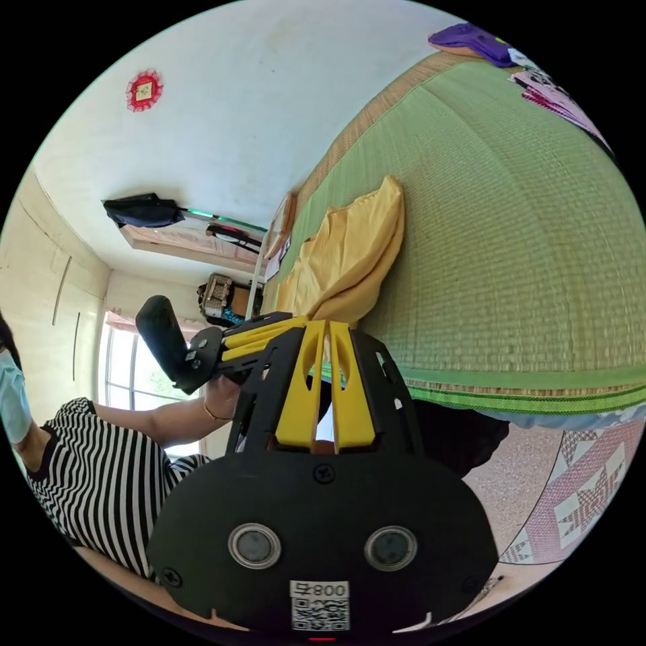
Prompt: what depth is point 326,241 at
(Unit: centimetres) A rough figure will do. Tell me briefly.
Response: The camera sees point 326,241 at a depth of 51 cm.

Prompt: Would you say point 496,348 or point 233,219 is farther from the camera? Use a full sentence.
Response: In terms of distance to the camera, between point 496,348 and point 233,219 the larger belongs to point 233,219.

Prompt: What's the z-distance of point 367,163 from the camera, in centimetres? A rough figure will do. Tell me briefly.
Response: The z-distance from the camera to point 367,163 is 43 cm.

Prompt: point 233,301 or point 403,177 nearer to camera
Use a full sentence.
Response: Of point 233,301 and point 403,177, the one in front from the camera's view is point 403,177.

